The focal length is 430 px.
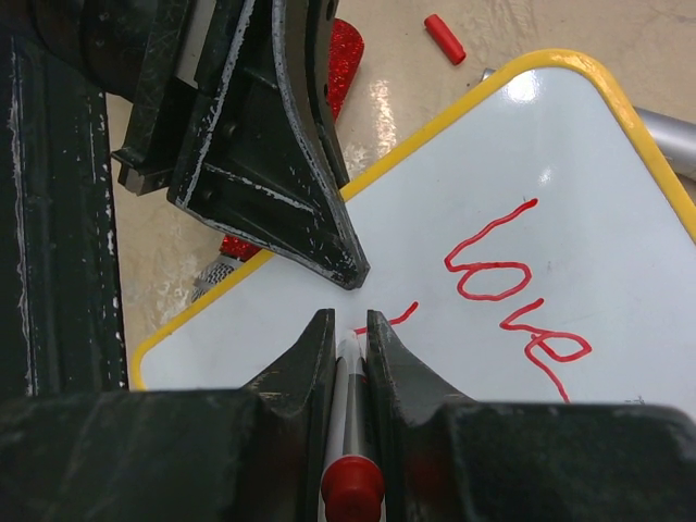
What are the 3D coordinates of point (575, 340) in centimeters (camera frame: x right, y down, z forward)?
(8.8, 2.9, 17.0)

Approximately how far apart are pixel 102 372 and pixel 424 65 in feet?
1.078

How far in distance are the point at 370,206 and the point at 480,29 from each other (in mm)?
246

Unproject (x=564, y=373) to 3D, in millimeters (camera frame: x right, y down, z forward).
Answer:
(86, 43, 174)

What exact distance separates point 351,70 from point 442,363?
0.220 meters

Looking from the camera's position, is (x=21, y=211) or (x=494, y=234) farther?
(x=21, y=211)

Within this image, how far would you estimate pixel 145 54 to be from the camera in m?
0.150

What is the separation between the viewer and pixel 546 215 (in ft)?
0.524

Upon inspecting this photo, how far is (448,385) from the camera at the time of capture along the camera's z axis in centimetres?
8.9

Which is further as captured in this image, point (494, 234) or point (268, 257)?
point (268, 257)

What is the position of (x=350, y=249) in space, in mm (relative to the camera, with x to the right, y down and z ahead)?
(-2, -8, 180)

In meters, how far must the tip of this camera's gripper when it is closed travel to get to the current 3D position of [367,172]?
0.062

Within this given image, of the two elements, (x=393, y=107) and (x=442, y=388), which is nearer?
(x=442, y=388)

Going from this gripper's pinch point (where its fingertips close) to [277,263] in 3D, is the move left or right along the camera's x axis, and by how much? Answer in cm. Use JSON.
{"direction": "left", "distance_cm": 3.5}

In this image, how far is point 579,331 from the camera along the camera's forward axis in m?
0.168

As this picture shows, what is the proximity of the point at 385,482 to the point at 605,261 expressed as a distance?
0.418ft

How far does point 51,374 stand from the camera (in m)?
0.294

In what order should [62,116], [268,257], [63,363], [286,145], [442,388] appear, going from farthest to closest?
[62,116] > [63,363] > [268,257] > [286,145] > [442,388]

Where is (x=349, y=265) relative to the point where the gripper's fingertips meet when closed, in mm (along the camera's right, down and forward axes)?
(-2, -19, 33)

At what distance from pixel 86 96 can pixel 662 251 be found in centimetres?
37.8

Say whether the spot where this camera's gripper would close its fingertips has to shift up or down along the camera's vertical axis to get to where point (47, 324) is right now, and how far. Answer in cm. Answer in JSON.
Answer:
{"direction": "down", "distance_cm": 2.2}

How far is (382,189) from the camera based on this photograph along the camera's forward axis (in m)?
0.175

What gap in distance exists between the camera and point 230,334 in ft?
0.715

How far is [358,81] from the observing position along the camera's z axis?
0.329 meters

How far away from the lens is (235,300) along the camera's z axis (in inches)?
8.35

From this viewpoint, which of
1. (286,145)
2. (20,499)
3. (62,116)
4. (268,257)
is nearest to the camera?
(20,499)
